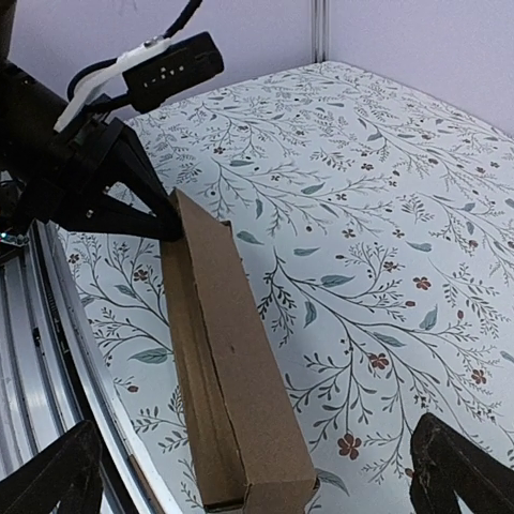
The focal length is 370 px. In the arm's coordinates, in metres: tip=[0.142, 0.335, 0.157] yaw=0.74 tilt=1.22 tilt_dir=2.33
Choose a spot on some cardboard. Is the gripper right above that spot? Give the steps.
Cardboard: at (251, 454)
Where the gripper would land: (265, 477)
Offset right in the picture ~ -0.005 m
Offset up in the picture ~ 0.010 m
Picture right, in the arm's axes = (cos(yaw), sin(yaw)) = (cos(0.74), sin(0.74)) = (0.738, 0.674)
Picture up, in the arm's axes = (-sin(yaw), cos(yaw)) = (-0.674, 0.738)
Move = offset right * picture right + offset up * picture up = -0.005 * (0.738, 0.674) + 0.010 * (-0.674, 0.738) = (-0.010, 0.004) m
New position = tip + move = (0.142, 0.335) + (-0.010, 0.004) = (0.132, 0.339) m
Distance to move = sqrt((-0.010)**2 + 0.004**2) = 0.011 m
Lined up (within 0.02 m)? 0.011 < 0.02, so yes
